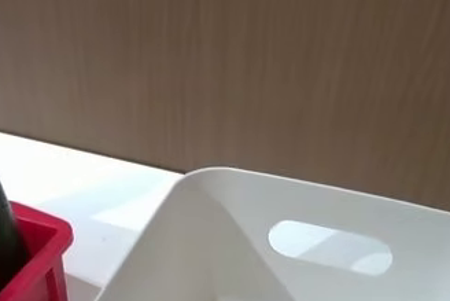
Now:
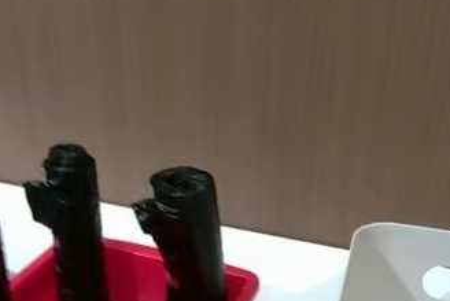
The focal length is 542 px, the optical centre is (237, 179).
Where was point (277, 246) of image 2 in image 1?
[149, 178]
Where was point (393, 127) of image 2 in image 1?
[271, 43]
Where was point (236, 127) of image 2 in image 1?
[95, 37]
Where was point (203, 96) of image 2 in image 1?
out of view
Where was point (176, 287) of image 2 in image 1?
out of view
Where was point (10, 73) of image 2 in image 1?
out of view
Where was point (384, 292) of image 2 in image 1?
[226, 246]
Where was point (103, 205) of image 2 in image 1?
out of view
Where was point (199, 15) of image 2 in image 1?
out of view
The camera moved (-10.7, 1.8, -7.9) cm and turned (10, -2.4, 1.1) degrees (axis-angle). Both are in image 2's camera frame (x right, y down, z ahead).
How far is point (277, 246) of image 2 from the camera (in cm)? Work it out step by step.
In image 1: (149, 178)
Lens distortion: small
Corrected for the turn = (149, 178) rotated by (-10, 2.4, -1.1) degrees = (172, 275)
Parallax in x = 172 − 277 = -105 px
Pixels from centre = 172 − 237 = -65 px
Depth = (focal length × move right − pixels from centre × move ahead) / parallax = (542 × (-10.7) − (-65) × (-7.9)) / (-105) = (-5799.4 − 513.5) / (-105) = -6312.9 / (-105) = 60.1 cm
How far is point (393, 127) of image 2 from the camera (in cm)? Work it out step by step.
In image 1: (271, 43)
Lens distortion: small
Corrected for the turn = (271, 43) rotated by (-10, 2.4, -1.1) degrees = (291, 139)
Parallax in x = 291 − 393 = -102 px
Pixels from centre = 291 − 237 = 54 px
Depth = (focal length × move right − pixels from centre × move ahead) / parallax = (542 × (-10.7) − 54 × (-7.9)) / (-102) = (-5799.4 − (-426.6)) / (-102) = -5372.8 / (-102) = 52.7 cm
